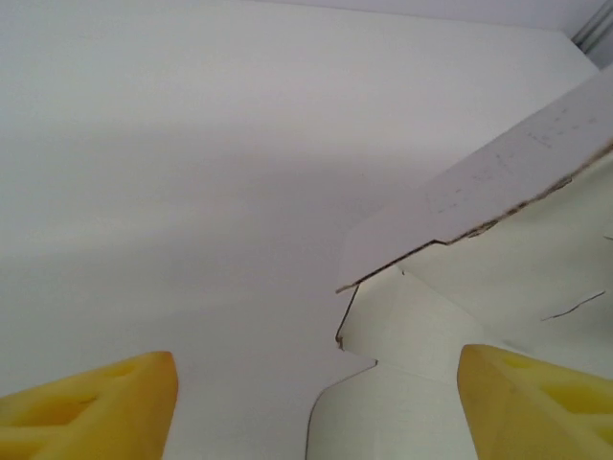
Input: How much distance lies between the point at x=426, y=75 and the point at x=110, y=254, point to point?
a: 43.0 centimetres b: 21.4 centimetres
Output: a: 43.0 centimetres
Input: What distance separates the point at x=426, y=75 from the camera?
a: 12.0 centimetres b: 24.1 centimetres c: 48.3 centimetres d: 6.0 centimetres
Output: c: 48.3 centimetres
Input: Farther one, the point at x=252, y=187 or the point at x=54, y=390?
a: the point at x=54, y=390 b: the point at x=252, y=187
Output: b: the point at x=252, y=187
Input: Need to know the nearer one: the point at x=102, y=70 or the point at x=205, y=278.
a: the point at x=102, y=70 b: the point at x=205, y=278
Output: b: the point at x=205, y=278
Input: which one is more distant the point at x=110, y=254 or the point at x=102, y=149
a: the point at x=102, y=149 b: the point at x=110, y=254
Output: a: the point at x=102, y=149
